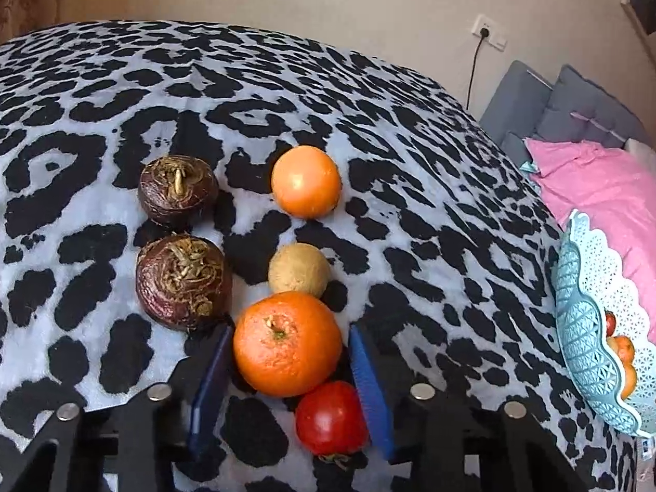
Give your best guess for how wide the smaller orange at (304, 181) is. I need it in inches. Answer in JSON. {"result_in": 1.5}
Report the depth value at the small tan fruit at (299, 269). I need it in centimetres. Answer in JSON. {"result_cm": 13.0}
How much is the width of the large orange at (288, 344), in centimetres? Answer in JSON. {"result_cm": 3.7}
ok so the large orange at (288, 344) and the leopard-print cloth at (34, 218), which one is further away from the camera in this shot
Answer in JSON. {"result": "leopard-print cloth"}
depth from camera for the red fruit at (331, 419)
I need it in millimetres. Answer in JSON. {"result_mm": 95}
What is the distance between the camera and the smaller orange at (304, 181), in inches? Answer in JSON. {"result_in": 6.3}
